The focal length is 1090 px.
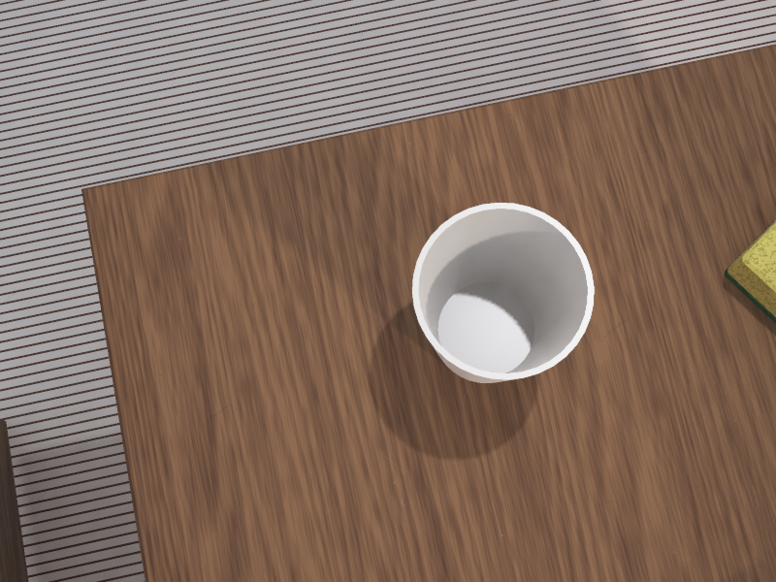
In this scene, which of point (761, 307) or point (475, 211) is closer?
point (475, 211)

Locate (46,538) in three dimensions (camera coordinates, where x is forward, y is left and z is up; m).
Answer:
(1.355, 0.425, -0.308)

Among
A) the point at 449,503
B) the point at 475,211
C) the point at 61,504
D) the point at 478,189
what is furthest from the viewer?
the point at 61,504

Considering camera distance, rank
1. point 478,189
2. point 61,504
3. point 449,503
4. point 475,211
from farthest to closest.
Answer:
point 61,504 → point 478,189 → point 449,503 → point 475,211

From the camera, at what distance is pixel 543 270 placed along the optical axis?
57.3 centimetres

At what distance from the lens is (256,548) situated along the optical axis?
0.599m

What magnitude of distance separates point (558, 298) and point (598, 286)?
0.069 metres

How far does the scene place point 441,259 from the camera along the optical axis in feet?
1.832

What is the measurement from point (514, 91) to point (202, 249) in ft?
3.028

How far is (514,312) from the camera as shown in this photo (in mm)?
623

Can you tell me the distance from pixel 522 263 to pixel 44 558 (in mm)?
975

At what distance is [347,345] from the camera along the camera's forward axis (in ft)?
2.046

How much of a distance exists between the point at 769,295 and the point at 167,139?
1027 millimetres

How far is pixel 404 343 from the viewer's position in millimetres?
623

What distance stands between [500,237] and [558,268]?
3.4 centimetres

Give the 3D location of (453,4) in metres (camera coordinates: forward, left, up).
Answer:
(1.510, -0.091, 0.397)

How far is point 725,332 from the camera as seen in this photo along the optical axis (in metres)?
0.623

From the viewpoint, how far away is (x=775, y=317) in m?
0.619

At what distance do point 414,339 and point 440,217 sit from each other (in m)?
0.074

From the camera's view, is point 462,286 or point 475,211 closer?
point 475,211

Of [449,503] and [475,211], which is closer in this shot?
[475,211]

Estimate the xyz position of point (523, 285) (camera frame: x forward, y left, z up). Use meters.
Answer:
(0.609, -0.076, 0.003)

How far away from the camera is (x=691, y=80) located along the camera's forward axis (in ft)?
2.157
